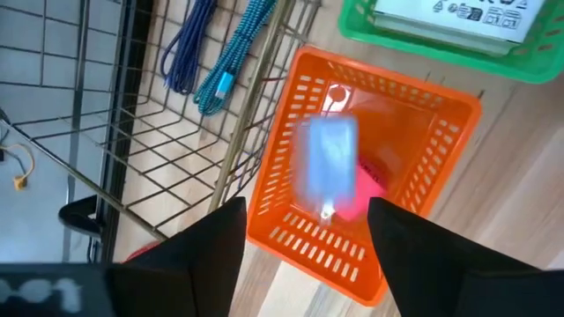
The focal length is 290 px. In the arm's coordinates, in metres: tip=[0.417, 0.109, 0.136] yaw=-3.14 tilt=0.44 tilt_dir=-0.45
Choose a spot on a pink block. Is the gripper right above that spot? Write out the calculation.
Pink block: pixel (368, 189)
Spot straight below the gripper: (360, 162)
Offset right in the image ≈ 0.007 m
Offset up in the image ≈ -0.022 m
Image right, in the arm's axes = (cos(yaw), sin(yaw)) = (cos(-3.14), sin(-3.14)) = (-1.000, -0.002)
Image up, in the arm's axes = (-sin(yaw), cos(yaw)) = (0.002, -1.000)
Move = offset right · image right + offset up · image up = 0.007 · (-1.000, -0.002) + (-0.022) · (0.002, -1.000) = (-0.007, 0.022) m
Goal = tip + move = (0.417, 0.109) + (-0.007, 0.022) = (0.410, 0.131) m
Distance to move = √((-0.007)² + 0.022²) = 0.023 m
Lined up (within 0.02 m)? 0.023 ≥ 0.02, so no
